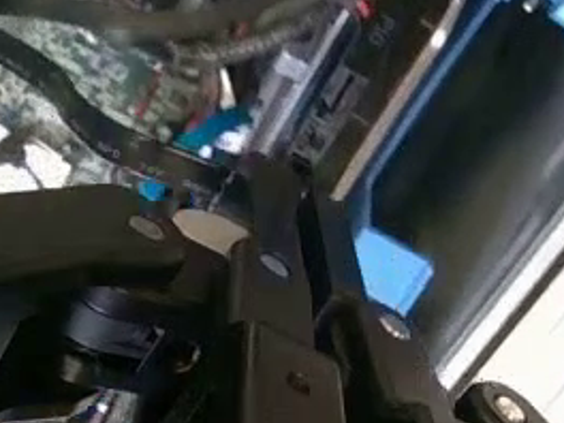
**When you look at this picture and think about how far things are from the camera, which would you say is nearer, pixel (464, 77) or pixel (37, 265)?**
pixel (37, 265)

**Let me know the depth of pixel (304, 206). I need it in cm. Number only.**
15.9

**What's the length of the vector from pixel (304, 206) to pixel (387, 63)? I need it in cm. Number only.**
6.3

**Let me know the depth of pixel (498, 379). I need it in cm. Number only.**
40.0

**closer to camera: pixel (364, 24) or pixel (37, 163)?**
pixel (364, 24)

